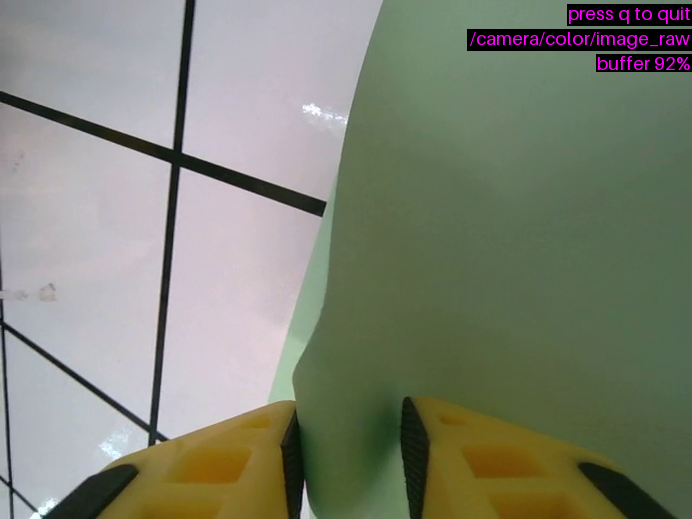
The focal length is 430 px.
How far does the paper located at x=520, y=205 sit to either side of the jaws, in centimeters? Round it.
right 3 cm
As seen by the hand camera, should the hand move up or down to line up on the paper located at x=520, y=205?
up
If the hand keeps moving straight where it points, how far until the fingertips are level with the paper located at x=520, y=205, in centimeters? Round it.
approximately 1 cm
